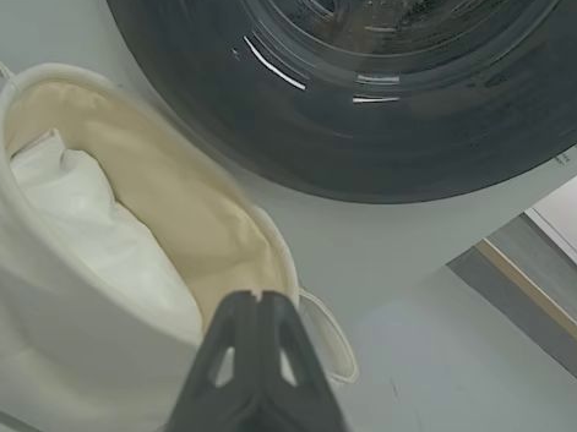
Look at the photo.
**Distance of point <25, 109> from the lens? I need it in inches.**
20.3 in

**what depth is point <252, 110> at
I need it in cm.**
54.7 cm

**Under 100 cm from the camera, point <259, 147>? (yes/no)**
Yes

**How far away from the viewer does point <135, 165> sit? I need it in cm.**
61.9 cm

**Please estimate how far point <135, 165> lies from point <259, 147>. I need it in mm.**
142 mm

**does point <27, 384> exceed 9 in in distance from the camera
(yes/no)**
Yes

